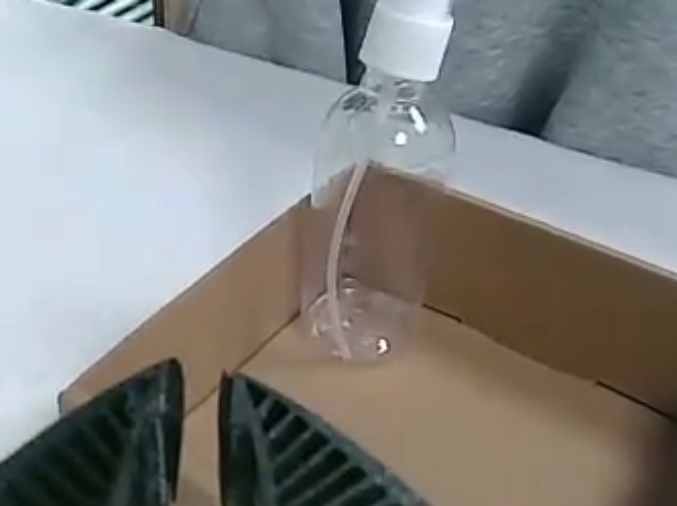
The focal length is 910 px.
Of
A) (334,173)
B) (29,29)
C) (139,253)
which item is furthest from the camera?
(29,29)

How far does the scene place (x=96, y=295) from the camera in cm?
36.4

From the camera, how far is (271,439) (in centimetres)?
12.0

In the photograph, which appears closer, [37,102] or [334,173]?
[334,173]

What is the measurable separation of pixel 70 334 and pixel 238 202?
0.400ft

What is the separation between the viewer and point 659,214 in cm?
47.3

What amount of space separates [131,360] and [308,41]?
0.337 metres

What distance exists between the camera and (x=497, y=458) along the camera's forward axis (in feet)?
1.042

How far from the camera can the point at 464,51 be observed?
520 mm

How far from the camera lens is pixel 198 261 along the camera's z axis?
0.393m

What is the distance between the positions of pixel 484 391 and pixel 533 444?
0.027m

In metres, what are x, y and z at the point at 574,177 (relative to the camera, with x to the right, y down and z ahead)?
(0.121, -0.039, 0.492)

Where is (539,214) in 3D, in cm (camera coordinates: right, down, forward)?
(9.8, -1.9, 46.1)

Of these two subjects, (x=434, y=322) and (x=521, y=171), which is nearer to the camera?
(x=434, y=322)

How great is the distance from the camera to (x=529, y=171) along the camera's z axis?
0.495 meters

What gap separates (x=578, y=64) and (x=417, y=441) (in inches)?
10.11

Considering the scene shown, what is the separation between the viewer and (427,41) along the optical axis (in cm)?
27.3

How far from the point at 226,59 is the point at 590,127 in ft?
0.711

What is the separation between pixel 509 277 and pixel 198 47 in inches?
12.27

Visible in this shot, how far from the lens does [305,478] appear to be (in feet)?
0.365

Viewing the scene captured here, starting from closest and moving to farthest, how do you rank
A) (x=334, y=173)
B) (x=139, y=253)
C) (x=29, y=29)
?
1. (x=334, y=173)
2. (x=139, y=253)
3. (x=29, y=29)

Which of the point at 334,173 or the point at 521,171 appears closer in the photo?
the point at 334,173

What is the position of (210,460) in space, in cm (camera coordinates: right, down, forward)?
(-4.2, 6.8, 29.7)
